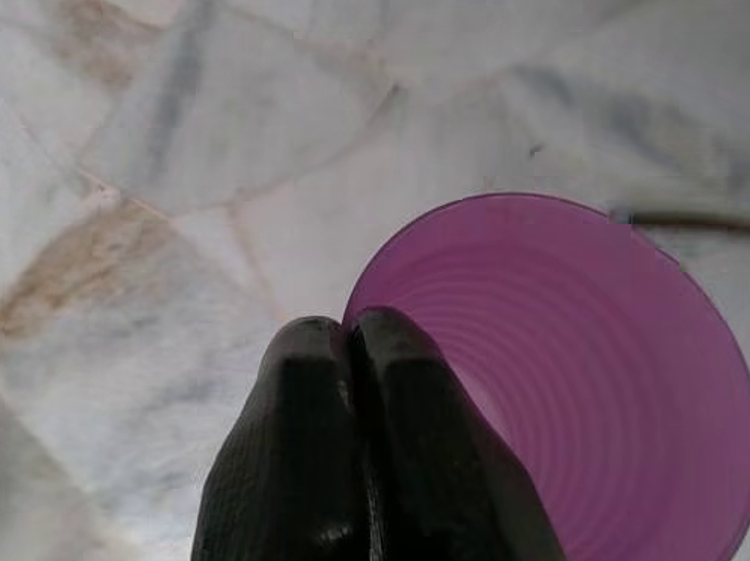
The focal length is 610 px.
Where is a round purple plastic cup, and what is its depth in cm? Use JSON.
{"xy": [582, 385], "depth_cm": 13.5}
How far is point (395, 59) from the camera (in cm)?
81.5
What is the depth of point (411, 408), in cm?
6.7
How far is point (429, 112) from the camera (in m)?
0.797
